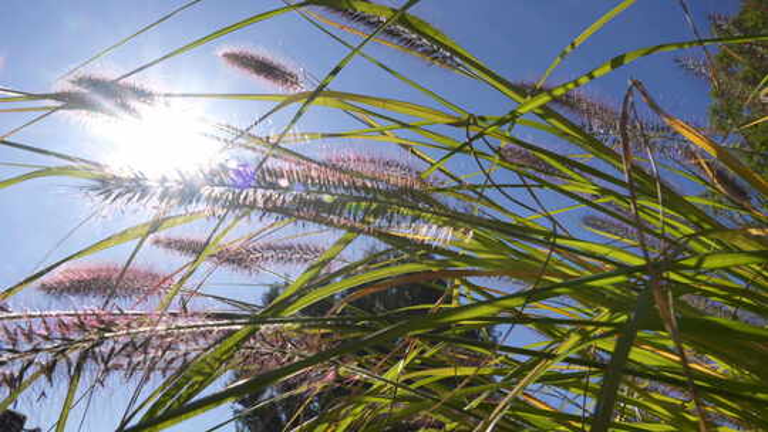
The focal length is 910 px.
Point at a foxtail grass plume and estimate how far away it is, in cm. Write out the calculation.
Position in the image: (282, 195)
Opposite edges: (88, 186), (444, 206)
Size in the image = sqrt((444 - 88)^2 + (206 - 186)^2) = 357 px
Physical size ≈ 15.6 cm
Distance = focal length * physical size / size in the image = 910 * 15.6 / 357 = 39.8 cm
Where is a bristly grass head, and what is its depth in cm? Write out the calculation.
Position in the image: (245, 253)
Opposite edges: (152, 243), (317, 256)
Size in the image = sqrt((317 - 152)^2 + (256 - 243)^2) = 166 px
Physical size ≈ 10.8 cm
Distance = focal length * physical size / size in the image = 910 * 10.8 / 166 = 59.2 cm
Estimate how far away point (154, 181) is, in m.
0.390
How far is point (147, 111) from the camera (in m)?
0.472
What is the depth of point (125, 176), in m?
0.395
